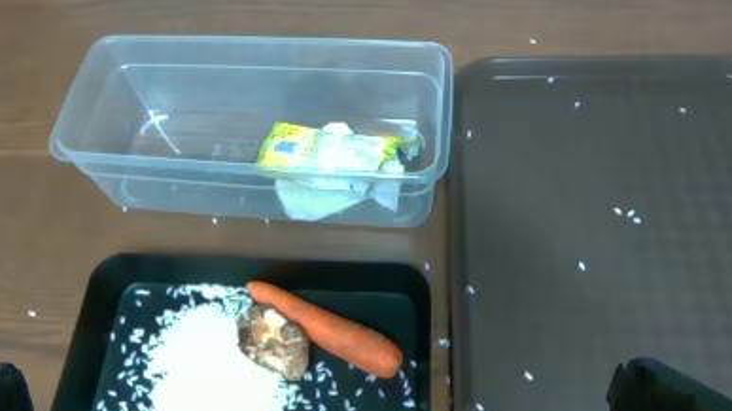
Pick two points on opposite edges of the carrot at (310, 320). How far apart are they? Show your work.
Physical size ≈ 13.2 cm
Edge pixels: (250, 290), (400, 366)
Size in pixels = sqrt((400 - 250)^2 + (366 - 290)^2) = 168 px
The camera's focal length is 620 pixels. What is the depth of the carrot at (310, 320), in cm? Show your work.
Depth = focal length * physical size / size in pixels = 620 * 13.2 / 168 = 48.7 cm
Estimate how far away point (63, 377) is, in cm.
46.1
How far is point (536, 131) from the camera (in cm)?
55.7
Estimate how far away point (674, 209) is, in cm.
50.1
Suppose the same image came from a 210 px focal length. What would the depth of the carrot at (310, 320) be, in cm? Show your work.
Depth = focal length * physical size / size in pixels = 210 * 13.2 / 168 = 16.5 cm
